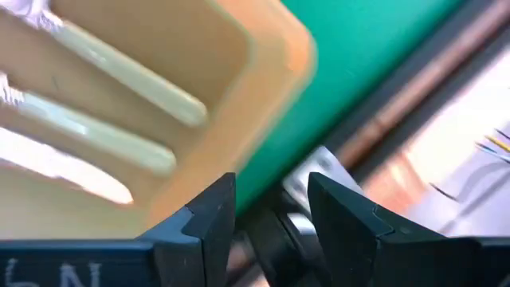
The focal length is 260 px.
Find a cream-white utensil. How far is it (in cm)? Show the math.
Position in the image: (160, 92)
Opposite edges: (98, 67), (111, 46)
Size in the image = √((111 − 98)² + (67 − 46)²) = 25 px
Actual size ≈ 1.5 cm
Depth = focal length × actual size ÷ size in the image = 260 × 1.5 ÷ 25 = 15.6 cm
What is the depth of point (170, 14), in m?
0.163
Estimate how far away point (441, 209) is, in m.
0.328
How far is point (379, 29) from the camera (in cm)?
21.1
